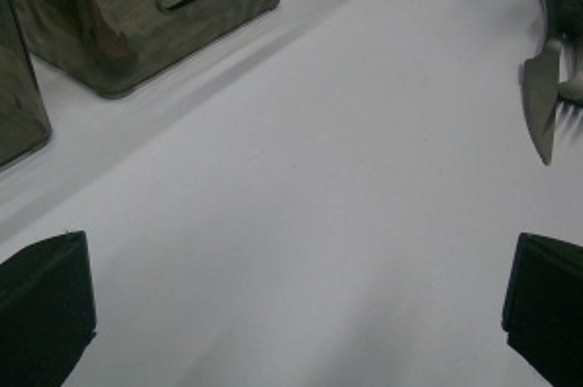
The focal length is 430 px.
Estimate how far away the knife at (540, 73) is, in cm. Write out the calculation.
Physical span ≈ 2.3 cm
Endpoints: (523, 72), (558, 74)
Span in pixels = √((558 - 523)² + (74 - 72)²) = 35 px
Depth = focal length × physical span / span in pixels = 430 × 2.3 / 35 = 28.3 cm
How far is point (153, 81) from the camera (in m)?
0.221
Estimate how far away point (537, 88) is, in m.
0.255
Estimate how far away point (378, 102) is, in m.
0.234
